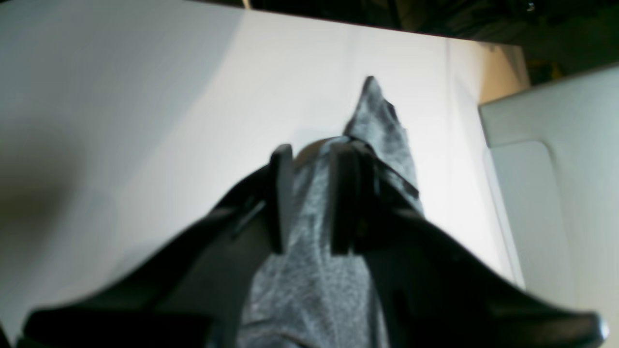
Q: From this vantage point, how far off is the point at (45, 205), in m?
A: About 0.129 m
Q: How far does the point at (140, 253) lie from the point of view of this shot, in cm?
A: About 15.0 cm
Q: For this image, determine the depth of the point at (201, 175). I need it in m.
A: About 0.182 m
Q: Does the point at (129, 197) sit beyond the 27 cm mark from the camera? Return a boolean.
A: False
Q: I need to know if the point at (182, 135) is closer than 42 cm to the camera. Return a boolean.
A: True
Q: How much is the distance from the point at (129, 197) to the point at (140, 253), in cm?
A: About 3.3 cm
